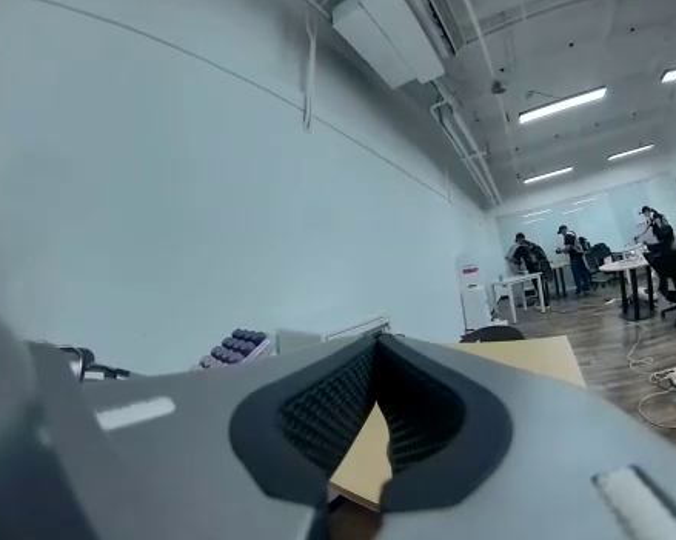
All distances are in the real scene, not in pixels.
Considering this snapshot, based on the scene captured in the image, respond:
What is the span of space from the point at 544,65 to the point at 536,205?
340.1 cm

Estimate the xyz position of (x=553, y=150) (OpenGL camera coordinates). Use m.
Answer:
(5.151, 2.746, -3.618)

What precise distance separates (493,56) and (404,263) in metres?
2.951

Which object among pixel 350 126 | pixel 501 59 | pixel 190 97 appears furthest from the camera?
pixel 501 59

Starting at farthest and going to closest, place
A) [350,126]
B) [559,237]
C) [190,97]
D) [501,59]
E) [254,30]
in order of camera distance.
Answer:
[559,237]
[501,59]
[350,126]
[254,30]
[190,97]

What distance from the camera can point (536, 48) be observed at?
1397 mm

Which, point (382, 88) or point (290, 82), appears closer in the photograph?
point (290, 82)

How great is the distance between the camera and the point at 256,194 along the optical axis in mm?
935

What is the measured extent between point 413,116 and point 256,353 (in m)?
3.272

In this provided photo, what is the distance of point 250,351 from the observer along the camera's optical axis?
290 mm

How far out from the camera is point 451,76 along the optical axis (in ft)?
7.058

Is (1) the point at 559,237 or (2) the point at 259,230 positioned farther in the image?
(1) the point at 559,237

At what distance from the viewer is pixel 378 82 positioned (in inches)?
74.42

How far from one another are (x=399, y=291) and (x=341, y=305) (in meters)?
0.612

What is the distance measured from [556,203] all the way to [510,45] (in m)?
4.028

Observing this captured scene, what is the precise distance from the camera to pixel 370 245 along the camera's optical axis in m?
1.476

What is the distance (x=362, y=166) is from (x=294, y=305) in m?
1.062

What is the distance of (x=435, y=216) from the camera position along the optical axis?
2450 millimetres

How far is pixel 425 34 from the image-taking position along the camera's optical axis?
1.117 m

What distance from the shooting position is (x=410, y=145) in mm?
2251

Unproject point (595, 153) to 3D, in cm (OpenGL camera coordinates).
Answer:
(605.5, 255.0, -298.9)

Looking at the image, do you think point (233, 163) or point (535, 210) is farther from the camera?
point (535, 210)

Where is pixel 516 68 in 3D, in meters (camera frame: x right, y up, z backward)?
(2.345, 2.686, -1.806)
